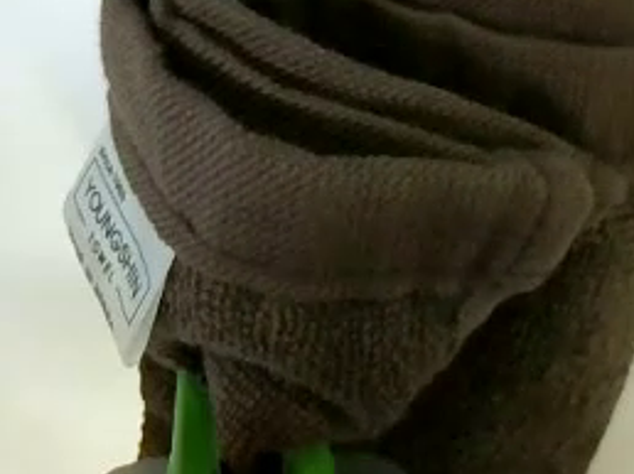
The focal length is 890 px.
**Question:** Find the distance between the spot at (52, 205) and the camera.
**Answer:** about 150 mm

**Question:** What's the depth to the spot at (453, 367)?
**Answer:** about 134 mm

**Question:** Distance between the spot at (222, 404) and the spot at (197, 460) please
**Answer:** about 9 mm

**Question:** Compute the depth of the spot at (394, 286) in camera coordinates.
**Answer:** about 114 mm

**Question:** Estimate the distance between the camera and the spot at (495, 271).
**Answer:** about 115 mm

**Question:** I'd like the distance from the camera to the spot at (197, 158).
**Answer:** about 109 mm

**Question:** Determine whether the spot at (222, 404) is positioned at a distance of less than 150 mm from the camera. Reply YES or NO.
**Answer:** YES

